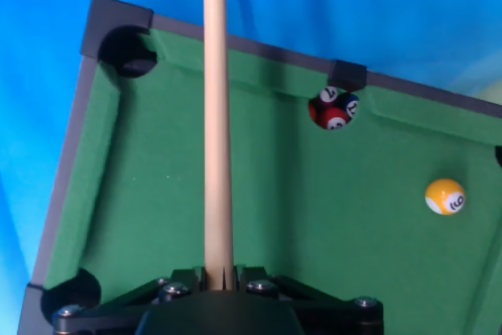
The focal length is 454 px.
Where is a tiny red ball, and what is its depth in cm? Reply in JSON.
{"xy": [335, 112], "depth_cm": 35.2}
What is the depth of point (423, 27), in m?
0.38
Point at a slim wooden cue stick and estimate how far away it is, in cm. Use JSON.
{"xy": [215, 123], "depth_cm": 18.5}
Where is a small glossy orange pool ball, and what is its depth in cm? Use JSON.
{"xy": [447, 198], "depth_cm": 31.5}
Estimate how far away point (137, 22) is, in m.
0.29
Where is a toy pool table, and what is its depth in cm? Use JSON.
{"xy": [274, 223], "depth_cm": 33.3}
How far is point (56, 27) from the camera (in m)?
0.35
